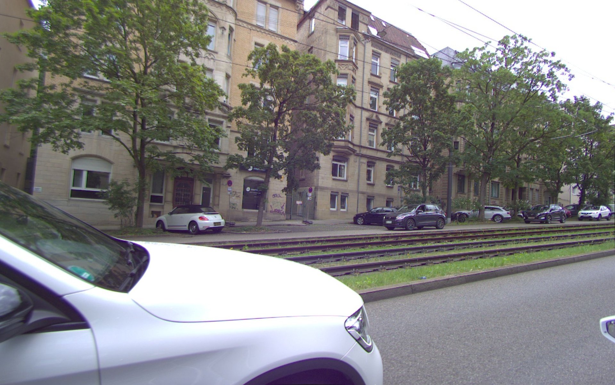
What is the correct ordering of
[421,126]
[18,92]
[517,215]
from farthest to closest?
1. [517,215]
2. [421,126]
3. [18,92]

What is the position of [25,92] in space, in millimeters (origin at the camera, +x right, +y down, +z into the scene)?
(-11905, -4123, 13205)

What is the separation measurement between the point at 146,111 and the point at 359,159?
20.3 meters

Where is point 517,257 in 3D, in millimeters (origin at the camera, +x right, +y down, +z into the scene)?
(4793, 1392, 7287)

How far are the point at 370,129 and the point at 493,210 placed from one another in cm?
1368

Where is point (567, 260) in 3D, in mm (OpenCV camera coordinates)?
(6264, 1540, 7682)

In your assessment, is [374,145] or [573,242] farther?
[374,145]

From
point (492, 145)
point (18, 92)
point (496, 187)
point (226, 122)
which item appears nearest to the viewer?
point (18, 92)

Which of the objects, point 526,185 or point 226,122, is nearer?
point 226,122

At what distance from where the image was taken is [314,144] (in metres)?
17.5

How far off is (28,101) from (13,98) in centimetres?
44

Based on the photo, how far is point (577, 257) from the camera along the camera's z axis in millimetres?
8183

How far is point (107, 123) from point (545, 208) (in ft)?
106

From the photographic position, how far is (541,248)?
936 cm

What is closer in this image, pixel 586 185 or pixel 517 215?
pixel 517 215

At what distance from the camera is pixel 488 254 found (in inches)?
338

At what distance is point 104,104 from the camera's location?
38.1ft

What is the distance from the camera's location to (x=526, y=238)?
12285mm

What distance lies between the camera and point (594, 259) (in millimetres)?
8028

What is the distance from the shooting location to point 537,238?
1270 cm

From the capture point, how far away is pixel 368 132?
3027 centimetres

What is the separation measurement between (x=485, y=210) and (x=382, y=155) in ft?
36.1

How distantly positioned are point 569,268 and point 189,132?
49.8 feet
